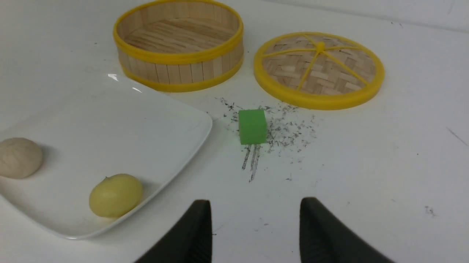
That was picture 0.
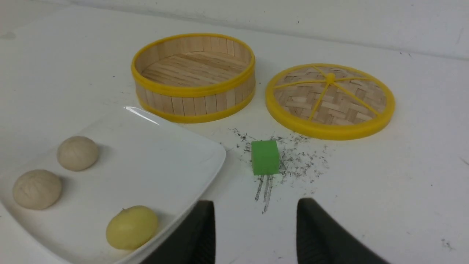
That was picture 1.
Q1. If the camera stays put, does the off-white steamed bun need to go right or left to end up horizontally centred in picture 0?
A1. right

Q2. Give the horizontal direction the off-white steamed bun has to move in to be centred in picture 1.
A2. right

